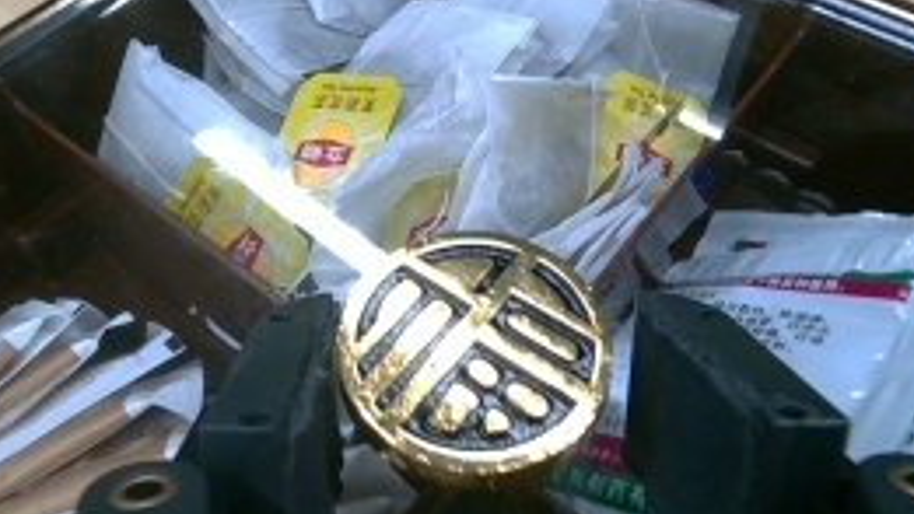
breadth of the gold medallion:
3.2 cm
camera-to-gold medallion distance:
9.1 cm
